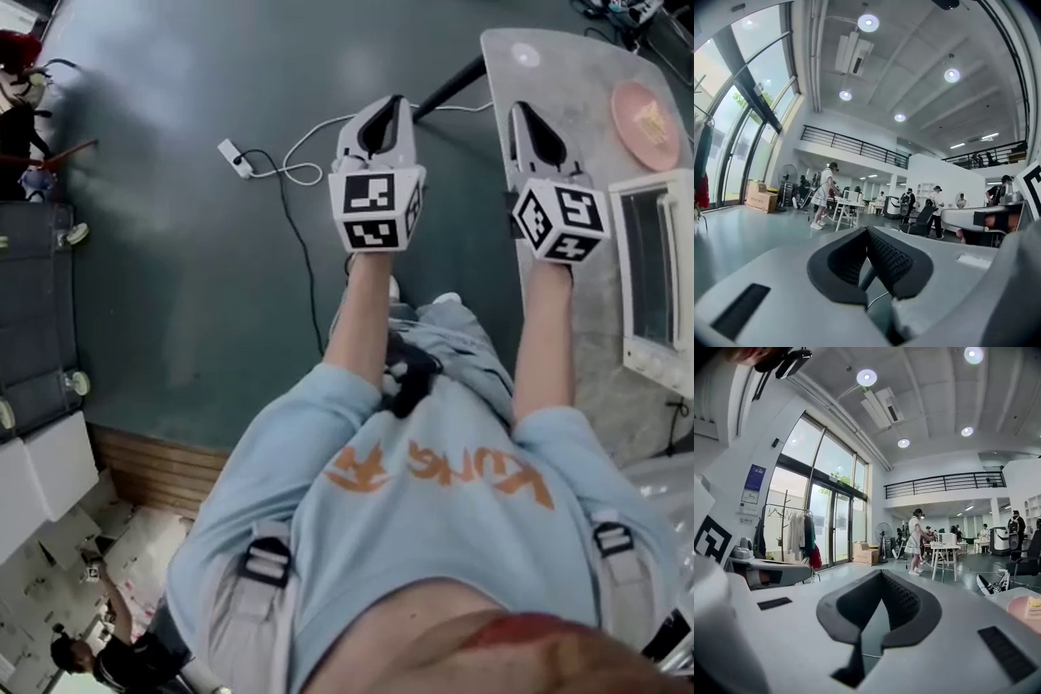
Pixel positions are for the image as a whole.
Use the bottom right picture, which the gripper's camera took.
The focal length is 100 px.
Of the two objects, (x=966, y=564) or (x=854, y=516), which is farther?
(x=854, y=516)

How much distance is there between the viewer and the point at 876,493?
432.3cm

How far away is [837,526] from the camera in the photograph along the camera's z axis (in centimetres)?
318.5

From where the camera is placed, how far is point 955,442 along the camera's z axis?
290.6 centimetres

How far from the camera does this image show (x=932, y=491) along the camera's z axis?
3.700 m

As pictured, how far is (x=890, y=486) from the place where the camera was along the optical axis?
478.2 cm

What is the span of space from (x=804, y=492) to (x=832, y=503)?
0.877 meters

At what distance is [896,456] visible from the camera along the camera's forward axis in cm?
466.6

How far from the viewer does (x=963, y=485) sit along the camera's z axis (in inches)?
116.76

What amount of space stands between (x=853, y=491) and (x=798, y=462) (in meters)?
1.956

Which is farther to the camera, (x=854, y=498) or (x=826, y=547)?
(x=854, y=498)

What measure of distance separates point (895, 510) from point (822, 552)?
372.6cm

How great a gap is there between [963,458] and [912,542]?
4644mm

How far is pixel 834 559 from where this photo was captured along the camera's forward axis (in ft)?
9.756

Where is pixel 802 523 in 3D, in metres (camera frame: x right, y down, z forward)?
(-1.252, 0.047, 1.835)

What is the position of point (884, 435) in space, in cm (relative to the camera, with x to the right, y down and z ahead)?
(63.2, -371.0, 362.9)

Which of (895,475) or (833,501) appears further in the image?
(895,475)

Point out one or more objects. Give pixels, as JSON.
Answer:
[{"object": "pink plate", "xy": [1037, 625]}]
